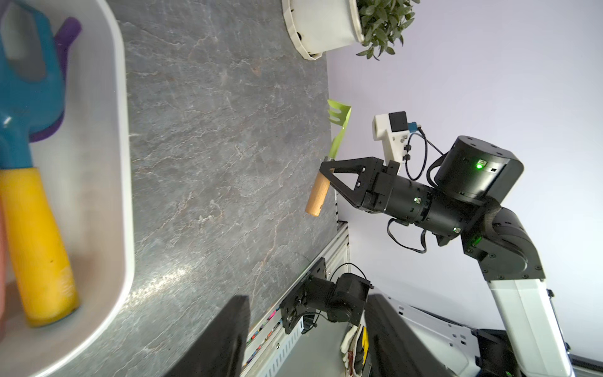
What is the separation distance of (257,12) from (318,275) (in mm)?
546

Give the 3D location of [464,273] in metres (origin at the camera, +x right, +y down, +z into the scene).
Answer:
(0.468, 0.241, 0.619)

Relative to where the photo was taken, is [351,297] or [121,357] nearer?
[121,357]

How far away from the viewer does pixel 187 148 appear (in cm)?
25.8

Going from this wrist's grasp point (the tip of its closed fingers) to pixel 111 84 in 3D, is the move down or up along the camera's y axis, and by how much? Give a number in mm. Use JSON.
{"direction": "up", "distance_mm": 119}

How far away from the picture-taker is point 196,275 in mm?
270

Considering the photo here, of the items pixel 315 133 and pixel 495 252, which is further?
pixel 315 133

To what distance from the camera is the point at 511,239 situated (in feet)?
0.737

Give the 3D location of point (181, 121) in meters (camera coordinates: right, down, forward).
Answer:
(-0.146, -0.072, 0.252)

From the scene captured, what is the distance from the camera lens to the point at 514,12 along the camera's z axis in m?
0.467

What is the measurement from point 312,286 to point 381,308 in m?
0.433

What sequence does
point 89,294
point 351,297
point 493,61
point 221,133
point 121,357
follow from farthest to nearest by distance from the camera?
1. point 493,61
2. point 351,297
3. point 221,133
4. point 121,357
5. point 89,294

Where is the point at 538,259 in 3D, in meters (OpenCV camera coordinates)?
(0.244, 0.072, 0.219)

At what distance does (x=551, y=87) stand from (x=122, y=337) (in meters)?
0.830

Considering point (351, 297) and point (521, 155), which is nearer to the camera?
point (351, 297)

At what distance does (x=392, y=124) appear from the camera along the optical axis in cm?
29.0

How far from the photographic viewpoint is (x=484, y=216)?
0.762ft

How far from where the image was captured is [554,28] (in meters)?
0.442

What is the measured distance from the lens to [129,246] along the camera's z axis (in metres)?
0.162

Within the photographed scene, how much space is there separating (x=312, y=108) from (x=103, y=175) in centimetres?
44.0

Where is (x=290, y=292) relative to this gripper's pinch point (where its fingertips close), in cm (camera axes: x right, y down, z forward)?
(-3.0, 16.3, 35.8)

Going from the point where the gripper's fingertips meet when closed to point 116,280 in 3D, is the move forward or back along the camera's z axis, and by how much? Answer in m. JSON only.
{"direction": "forward", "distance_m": 0.067}

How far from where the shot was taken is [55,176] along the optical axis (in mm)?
168

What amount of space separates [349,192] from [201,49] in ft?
0.852

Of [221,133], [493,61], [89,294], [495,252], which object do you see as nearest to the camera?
[89,294]

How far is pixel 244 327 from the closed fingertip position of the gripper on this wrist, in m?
0.029
